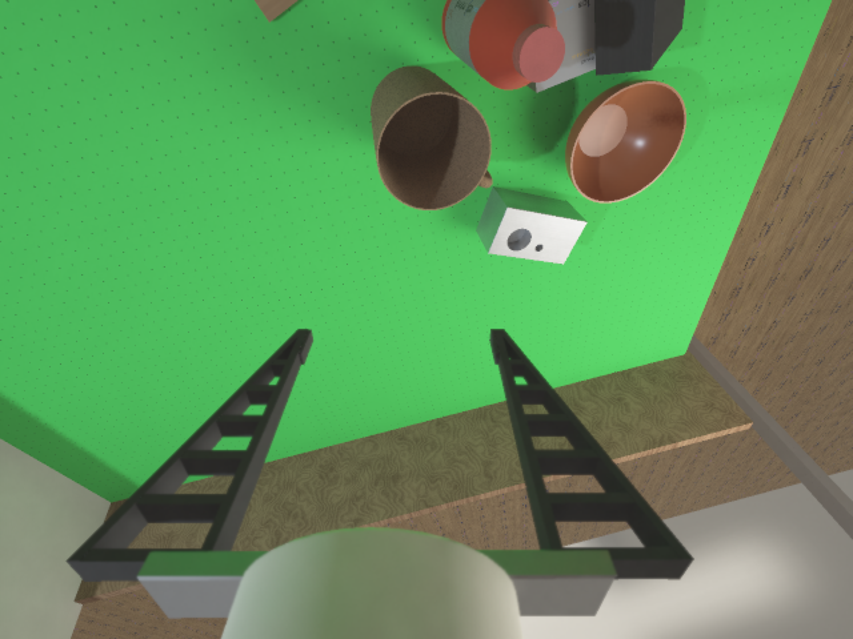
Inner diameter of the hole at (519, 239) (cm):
3.0 cm
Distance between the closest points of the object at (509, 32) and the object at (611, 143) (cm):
9.8 cm
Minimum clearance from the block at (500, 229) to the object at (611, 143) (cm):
2.5 cm
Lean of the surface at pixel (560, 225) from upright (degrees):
89 degrees
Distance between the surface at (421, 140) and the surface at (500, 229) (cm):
12.8 cm
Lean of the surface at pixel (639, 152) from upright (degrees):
40 degrees
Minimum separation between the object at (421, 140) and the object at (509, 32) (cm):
1.8 cm
